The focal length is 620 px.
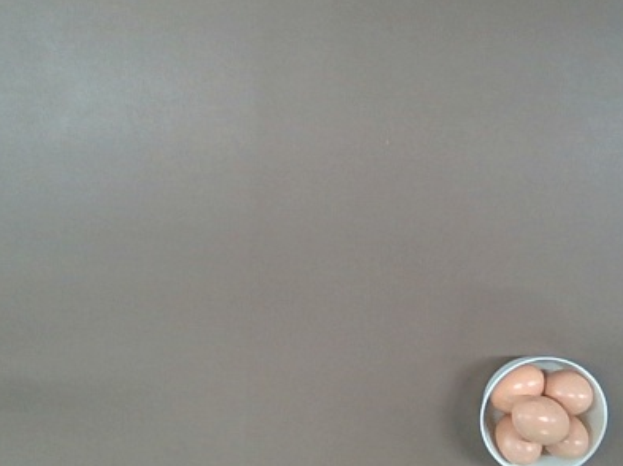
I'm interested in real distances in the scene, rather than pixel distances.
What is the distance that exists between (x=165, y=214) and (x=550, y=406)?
1.332 ft

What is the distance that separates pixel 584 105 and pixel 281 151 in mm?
289

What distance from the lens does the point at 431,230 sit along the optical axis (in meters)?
0.590

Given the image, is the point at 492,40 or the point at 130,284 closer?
the point at 492,40

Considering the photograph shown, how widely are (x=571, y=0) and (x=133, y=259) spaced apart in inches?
18.99

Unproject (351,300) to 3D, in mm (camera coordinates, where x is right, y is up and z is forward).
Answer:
(39, -67, 602)

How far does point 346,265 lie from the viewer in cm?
59.9

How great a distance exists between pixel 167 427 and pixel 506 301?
1.200 ft

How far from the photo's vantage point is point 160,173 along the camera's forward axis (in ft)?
1.990

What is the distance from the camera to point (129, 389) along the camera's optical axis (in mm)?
626

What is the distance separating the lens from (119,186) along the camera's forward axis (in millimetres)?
611

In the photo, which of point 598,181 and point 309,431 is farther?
point 309,431

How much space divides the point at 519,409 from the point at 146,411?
0.370m

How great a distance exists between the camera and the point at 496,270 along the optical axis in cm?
58.9

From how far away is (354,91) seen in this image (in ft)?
1.923

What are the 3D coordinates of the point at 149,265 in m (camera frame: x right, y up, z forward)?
(-0.159, -0.033, 0.614)

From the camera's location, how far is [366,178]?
1.940 feet

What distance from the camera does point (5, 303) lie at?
2.063 feet

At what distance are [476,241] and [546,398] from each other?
16.2 centimetres

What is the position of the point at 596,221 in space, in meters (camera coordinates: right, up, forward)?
(0.275, 0.012, 0.578)

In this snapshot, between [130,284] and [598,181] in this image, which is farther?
[130,284]
